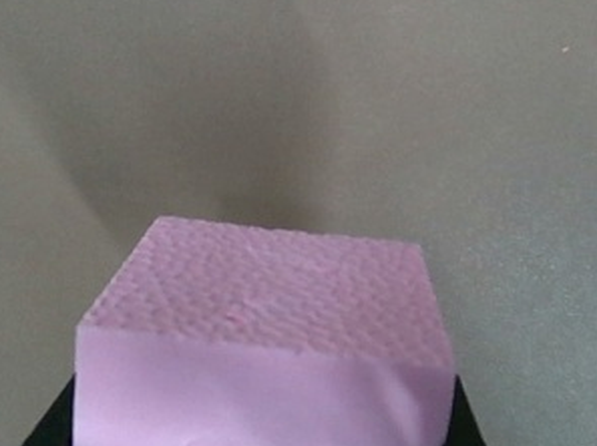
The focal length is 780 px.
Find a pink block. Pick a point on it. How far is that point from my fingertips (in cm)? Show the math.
Where the fingertips would meet: pixel (264, 435), depth ~ 16.4 cm
Pink block: pixel (264, 372), depth ~ 12.4 cm
Ahead = object depth - fingertip depth = 12.4 - 16.4 = -4.0 cm
Right of the fingertips ~ 0.2 cm
Down from the fingertips ~ -2.5 cm
Total distance = sqrt(ahead**2 + right**2 + down**2) = sqrt((-4.0)**2 + 0.2**2 + (-2.5)**2) = 4.7 cm
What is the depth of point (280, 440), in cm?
12.5
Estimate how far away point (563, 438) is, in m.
0.255
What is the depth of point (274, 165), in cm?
23.7
